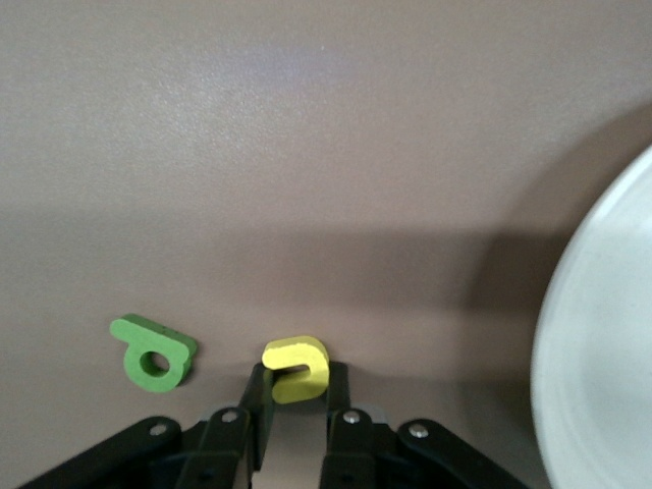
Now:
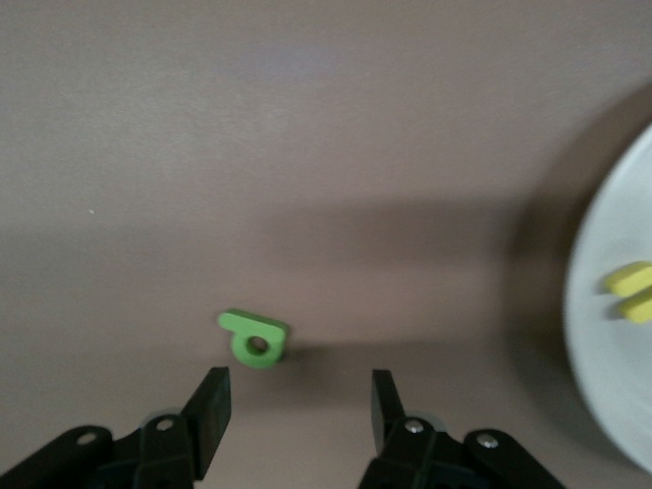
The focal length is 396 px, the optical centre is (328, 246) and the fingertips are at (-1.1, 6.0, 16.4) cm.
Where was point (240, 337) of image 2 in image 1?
[135, 351]
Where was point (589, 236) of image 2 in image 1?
[567, 273]
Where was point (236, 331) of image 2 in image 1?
[131, 343]
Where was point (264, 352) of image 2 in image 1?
[163, 372]
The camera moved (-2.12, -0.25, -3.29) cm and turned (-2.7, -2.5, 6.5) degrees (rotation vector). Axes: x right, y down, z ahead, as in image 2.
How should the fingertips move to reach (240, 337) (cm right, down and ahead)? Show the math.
In image 1: (135, 351)
Lens distortion: small
Corrected for the turn = (135, 351) rotated by (2.7, 2.5, -6.5) degrees = (170, 349)
Parallax in x = 170 - 240 = -70 px
Pixels from centre = 170 - 328 = -158 px
Depth = (focal length × move right - pixels from centre × move ahead) / parallax = (396 × (-2.12) - (-158) × (-3.29)) / (-70) = (-839.52 - 519.82) / (-70) = -1359.34 / (-70) = 19.4 cm
Right of the camera = (x - centre x) × depth / focal length = (240 - 328) × 19.4 / 396 = -4.3 cm
Down from the camera = (y - centre y) × depth / focal length = (337 - 246) × 19.4 / 396 = 4.5 cm
From the fingertips = (right, down, depth) - fingertips = (-4.3, 4.5, 19.4) - (-1.1, 6.0, 16.4) = (-3.2, -1.5, 3.0) cm
Is that point where the fingertips would close? no
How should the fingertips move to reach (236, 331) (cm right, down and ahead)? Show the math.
In image 1: (131, 343)
Lens distortion: small
Corrected for the turn = (131, 343) rotated by (2.7, 2.5, -6.5) degrees = (165, 342)
Parallax in x = 165 - 236 = -71 px
Pixels from centre = 165 - 328 = -163 px
Depth = (focal length × move right - pixels from centre × move ahead) / parallax = (396 × (-2.12) - (-163) × (-3.29)) / (-71) = (-839.52 - 536.27) / (-71) = -1375.79 / (-71) = 19.4 cm
Right of the camera = (x - centre x) × depth / focal length = (236 - 328) × 19.4 / 396 = -4.5 cm
Down from the camera = (y - centre y) × depth / focal length = (331 - 246) × 19.4 / 396 = 4.2 cm
From the fingertips = (right, down, depth) - fingertips = (-4.5, 4.2, 19.4) - (-1.1, 6.0, 16.4) = (-3.4, -1.8, 3.0) cm
Is that point where the fingertips would close? no
